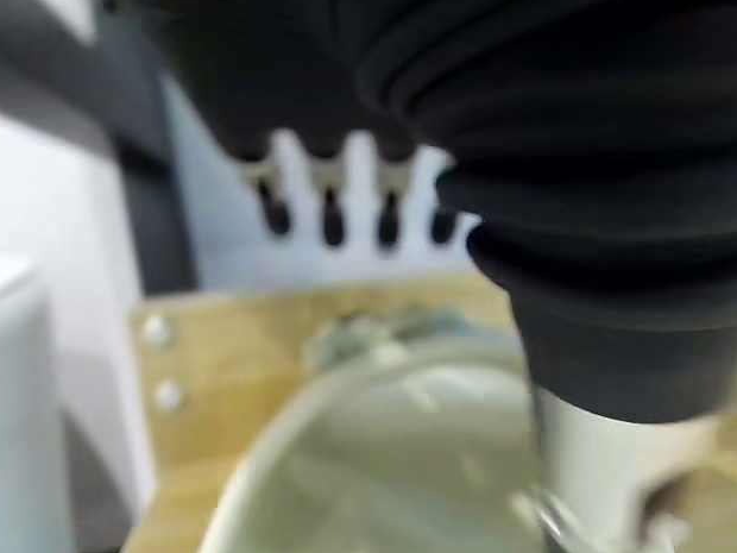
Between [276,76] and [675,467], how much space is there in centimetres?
12.0

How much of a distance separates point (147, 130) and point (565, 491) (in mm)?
243

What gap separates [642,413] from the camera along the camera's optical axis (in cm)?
7.0

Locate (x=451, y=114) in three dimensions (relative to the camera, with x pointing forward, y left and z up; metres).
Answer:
(0.064, -0.014, 0.027)

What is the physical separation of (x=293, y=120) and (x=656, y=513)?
13.1 cm

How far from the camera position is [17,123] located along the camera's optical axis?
12.1cm

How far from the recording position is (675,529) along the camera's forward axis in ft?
0.30

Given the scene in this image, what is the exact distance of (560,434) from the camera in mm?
85

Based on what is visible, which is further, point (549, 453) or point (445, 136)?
point (549, 453)

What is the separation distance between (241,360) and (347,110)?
13.9cm

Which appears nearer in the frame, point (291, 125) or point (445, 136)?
point (445, 136)

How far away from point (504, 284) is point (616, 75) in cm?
3.7

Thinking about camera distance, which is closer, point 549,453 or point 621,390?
point 621,390

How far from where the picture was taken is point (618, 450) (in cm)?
7.7

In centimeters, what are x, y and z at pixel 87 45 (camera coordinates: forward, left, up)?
(14.5, 10.3, 8.5)

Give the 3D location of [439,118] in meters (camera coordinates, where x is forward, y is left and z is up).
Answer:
(0.066, -0.012, 0.027)

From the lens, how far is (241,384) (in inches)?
7.35

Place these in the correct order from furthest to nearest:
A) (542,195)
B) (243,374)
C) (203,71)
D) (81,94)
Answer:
1. (243,374)
2. (81,94)
3. (203,71)
4. (542,195)

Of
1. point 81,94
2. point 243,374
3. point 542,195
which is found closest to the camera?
point 542,195

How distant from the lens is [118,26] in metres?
0.22

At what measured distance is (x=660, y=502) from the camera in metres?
0.08

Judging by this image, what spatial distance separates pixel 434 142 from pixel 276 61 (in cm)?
3.5

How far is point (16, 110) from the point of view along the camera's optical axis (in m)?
0.11
